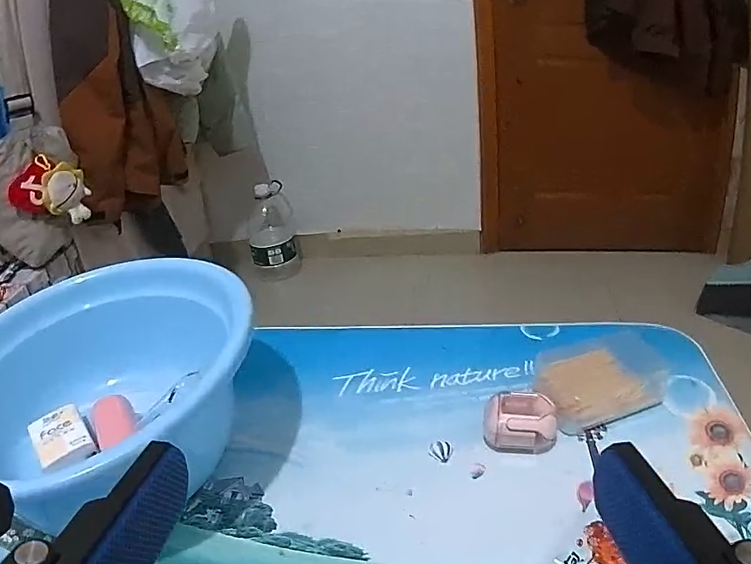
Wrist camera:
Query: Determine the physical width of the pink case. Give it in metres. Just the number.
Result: 0.047
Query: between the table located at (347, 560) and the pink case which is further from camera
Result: pink case
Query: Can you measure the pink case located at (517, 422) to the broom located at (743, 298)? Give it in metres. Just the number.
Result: 1.334
